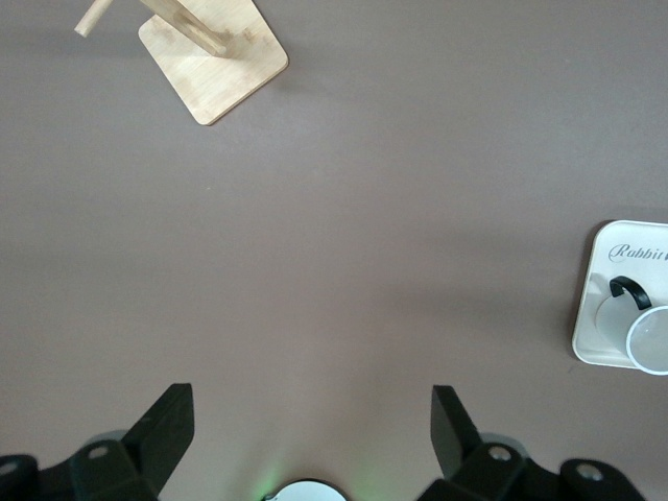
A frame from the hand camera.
- depth at the spot at (652, 111) (centimeters): 55
- straight-line distance the spot at (98, 335) to the cup at (649, 339) (centimeters): 85
- the spot at (98, 335) or the cup at (649, 339) farther away: spot at (98, 335)
- the spot at (147, 427) or the spot at (253, 134) in front: spot at (147, 427)
- the spot at (30, 213) to the spot at (652, 111) dist (centimeters): 93
- the spot at (30, 213) observed depth (centimeters): 64
- the tray at (639, 273) / the spot at (253, 134) distance (centimeters): 60
- the spot at (147, 427) / the spot at (381, 197) distance (centimeters): 51
